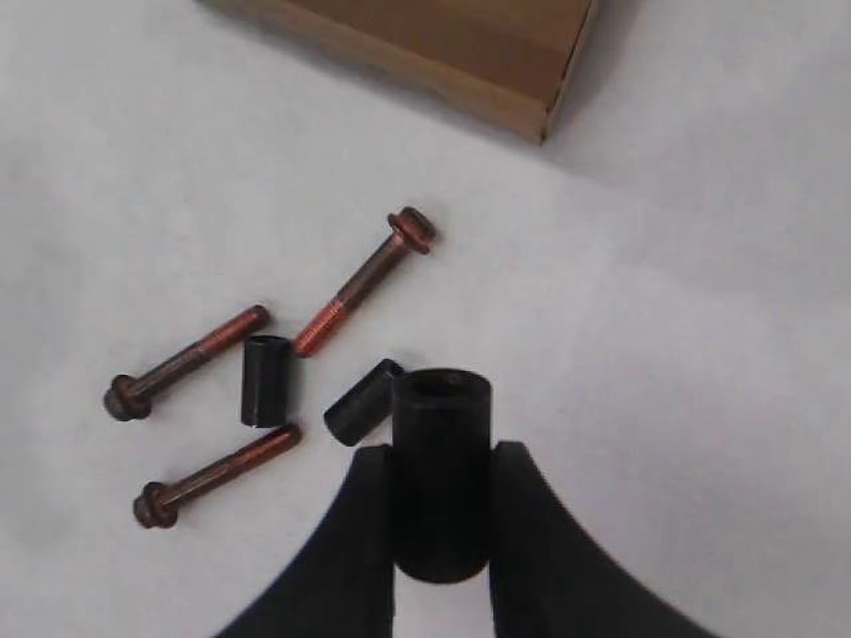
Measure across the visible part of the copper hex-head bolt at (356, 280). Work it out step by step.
Actual size ≈ 6.1 cm
Endpoints: (310, 322), (426, 218)
Apparent size = √((426 − 310)² + (322 − 218)²) = 156 px
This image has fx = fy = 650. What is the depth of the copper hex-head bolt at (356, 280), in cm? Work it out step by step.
Distance from the camera = focal length × actual size ÷ apparent size = 650 × 6.1 ÷ 156 = 25.4 cm
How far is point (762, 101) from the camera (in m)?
0.230
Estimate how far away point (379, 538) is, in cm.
8.7
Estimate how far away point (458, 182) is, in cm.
24.9
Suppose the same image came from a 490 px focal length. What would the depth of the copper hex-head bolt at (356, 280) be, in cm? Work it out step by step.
Distance from the camera = focal length × actual size ÷ apparent size = 490 × 6.1 ÷ 156 = 19.2 cm
